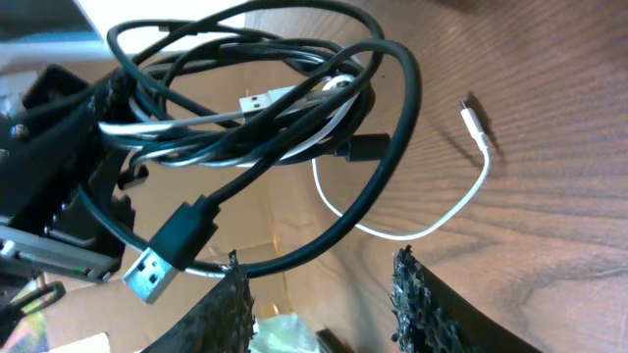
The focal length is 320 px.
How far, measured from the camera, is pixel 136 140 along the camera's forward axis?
0.416 ft

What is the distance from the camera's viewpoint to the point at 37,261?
14.9cm

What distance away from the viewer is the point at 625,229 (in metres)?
0.122

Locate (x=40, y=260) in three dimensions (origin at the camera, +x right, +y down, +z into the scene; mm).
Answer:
(-128, 40, 149)

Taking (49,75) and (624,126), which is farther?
(49,75)

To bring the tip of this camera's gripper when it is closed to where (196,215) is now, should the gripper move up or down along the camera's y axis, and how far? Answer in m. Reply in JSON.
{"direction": "up", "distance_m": 0.022}

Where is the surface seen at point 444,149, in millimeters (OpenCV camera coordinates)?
(88, -17, 211)

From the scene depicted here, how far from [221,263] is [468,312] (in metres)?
0.888

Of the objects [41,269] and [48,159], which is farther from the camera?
[41,269]

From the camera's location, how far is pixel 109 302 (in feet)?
2.603

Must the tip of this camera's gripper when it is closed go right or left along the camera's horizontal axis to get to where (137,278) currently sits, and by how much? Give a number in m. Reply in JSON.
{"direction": "left", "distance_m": 0.052}

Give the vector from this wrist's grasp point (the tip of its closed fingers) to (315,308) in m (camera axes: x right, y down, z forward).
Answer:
(0.009, 0.231, 0.538)

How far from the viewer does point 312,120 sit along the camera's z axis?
11.0 cm

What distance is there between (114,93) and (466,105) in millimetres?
183

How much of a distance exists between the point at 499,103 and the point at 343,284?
34.6 cm

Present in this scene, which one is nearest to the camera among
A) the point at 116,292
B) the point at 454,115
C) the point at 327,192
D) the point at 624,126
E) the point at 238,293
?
the point at 238,293

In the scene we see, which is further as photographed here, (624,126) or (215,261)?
(215,261)

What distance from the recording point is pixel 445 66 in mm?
195

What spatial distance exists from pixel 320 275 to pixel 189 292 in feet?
1.550

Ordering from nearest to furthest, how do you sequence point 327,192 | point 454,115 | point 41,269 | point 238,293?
point 238,293
point 41,269
point 454,115
point 327,192

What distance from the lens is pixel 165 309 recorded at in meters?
0.826

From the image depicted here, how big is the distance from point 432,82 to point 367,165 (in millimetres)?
121

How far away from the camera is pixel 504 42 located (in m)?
0.156

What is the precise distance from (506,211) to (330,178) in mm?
267

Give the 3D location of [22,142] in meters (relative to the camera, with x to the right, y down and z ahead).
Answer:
(-0.136, -0.015, 0.148)

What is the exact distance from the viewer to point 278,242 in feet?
2.986

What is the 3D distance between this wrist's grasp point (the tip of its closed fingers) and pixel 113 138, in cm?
10.3
